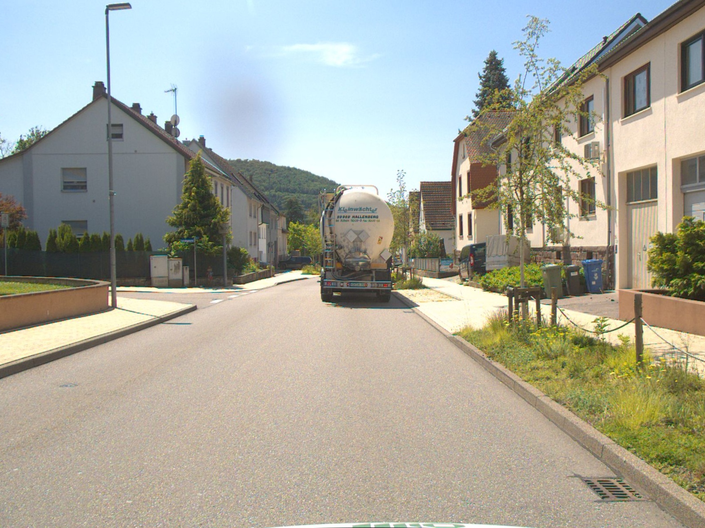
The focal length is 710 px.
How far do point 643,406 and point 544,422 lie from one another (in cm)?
102

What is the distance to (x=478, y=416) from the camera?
7121mm

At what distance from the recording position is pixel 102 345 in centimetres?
1301

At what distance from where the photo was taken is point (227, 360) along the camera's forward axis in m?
11.0

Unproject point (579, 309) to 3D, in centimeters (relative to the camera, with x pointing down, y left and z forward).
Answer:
(117, -611, 1905)

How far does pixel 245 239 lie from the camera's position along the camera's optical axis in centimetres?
6821

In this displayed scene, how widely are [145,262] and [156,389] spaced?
27.6m

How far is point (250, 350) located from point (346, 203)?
38.1 feet

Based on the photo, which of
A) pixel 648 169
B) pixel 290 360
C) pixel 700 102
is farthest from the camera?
pixel 648 169

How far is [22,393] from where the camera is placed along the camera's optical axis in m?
8.47

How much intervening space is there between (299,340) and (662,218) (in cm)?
1194

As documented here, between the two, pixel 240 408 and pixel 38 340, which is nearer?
pixel 240 408

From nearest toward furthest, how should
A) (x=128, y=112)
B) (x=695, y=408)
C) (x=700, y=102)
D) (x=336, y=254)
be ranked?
(x=695, y=408), (x=700, y=102), (x=336, y=254), (x=128, y=112)

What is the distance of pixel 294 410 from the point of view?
24.5 feet

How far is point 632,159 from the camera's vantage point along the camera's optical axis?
71.7ft

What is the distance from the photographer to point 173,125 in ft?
151

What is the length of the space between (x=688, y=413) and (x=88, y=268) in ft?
106

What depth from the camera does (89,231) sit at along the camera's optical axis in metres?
42.4

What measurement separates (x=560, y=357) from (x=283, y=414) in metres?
4.41

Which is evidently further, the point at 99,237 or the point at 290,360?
the point at 99,237

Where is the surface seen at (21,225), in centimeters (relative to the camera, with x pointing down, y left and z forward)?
(-218, 1933, 4207)

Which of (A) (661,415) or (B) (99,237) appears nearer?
(A) (661,415)

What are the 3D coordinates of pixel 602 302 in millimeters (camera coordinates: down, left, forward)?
(1047, -7178, 20201)
